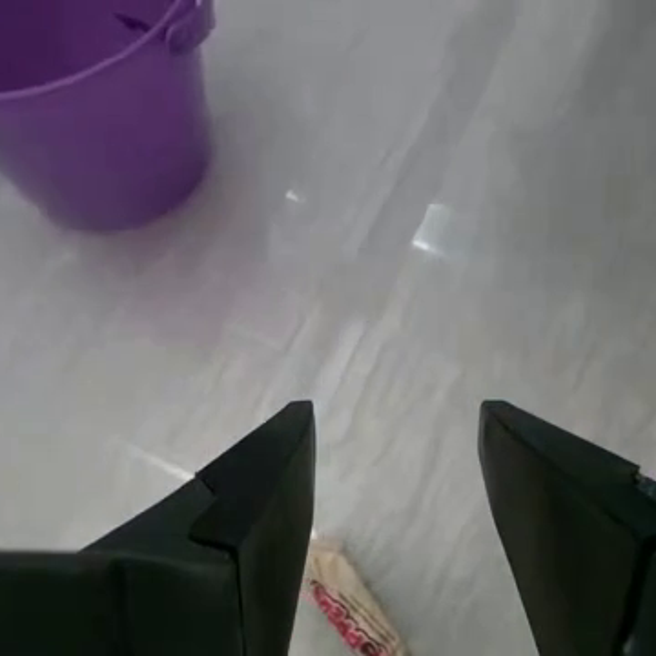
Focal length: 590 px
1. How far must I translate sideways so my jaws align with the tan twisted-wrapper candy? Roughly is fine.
left 8 mm
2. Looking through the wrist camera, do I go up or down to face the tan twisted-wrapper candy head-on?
down
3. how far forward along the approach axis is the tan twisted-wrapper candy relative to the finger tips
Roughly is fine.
92 mm
